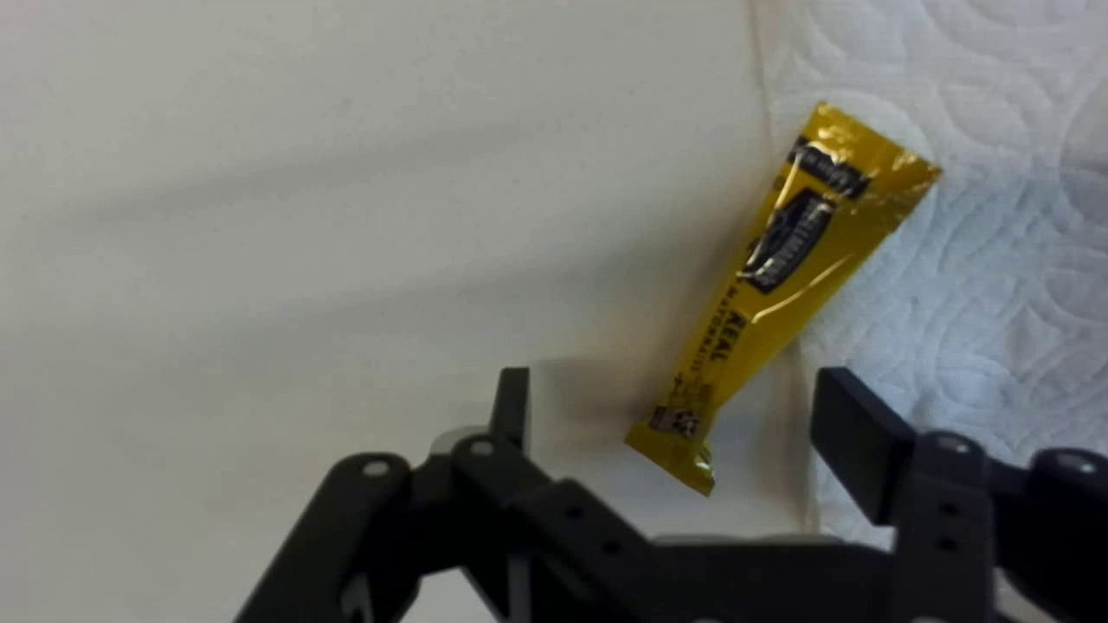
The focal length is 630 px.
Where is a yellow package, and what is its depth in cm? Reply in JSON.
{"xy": [852, 184], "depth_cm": 13.7}
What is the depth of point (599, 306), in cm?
16.7
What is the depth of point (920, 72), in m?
0.133
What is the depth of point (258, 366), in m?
0.180
